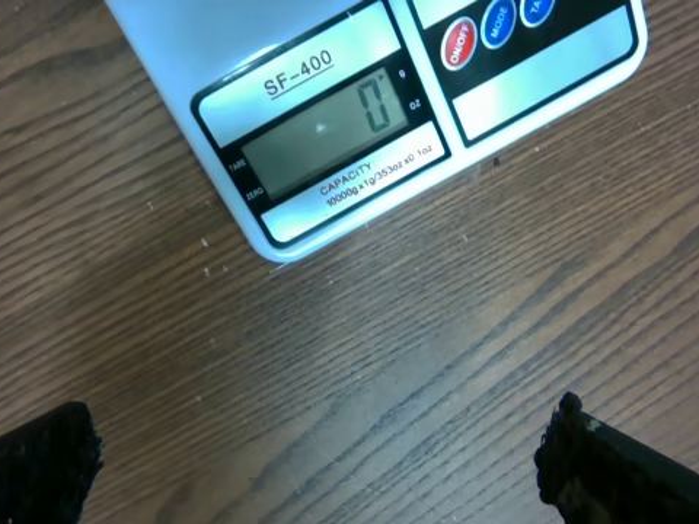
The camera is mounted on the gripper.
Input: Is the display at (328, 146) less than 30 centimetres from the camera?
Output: yes
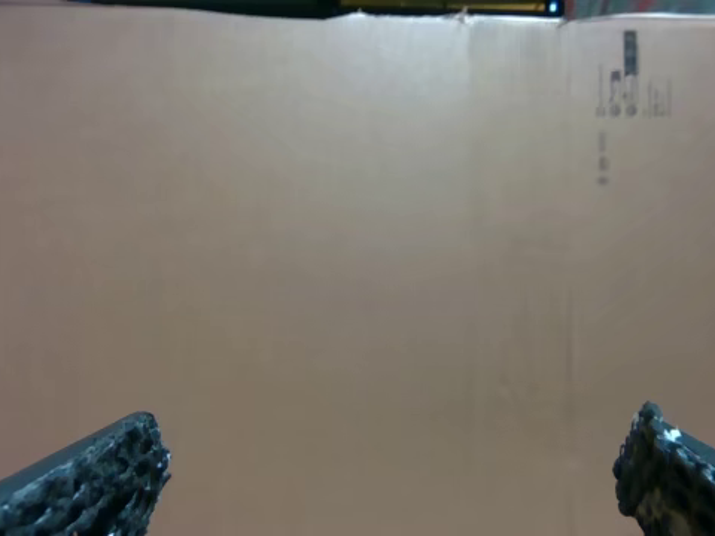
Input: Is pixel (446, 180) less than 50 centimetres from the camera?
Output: no
